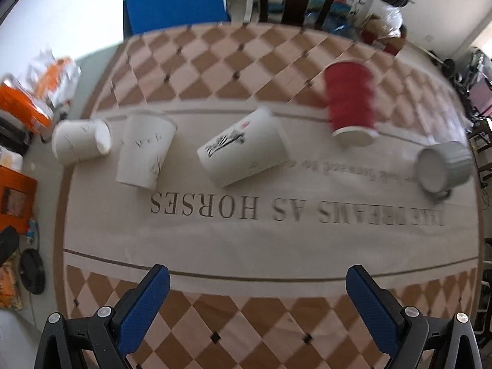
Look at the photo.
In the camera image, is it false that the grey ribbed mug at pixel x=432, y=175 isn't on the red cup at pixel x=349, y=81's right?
yes
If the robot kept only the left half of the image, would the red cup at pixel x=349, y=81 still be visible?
no
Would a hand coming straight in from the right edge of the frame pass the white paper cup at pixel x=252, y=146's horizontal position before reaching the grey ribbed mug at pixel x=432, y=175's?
no
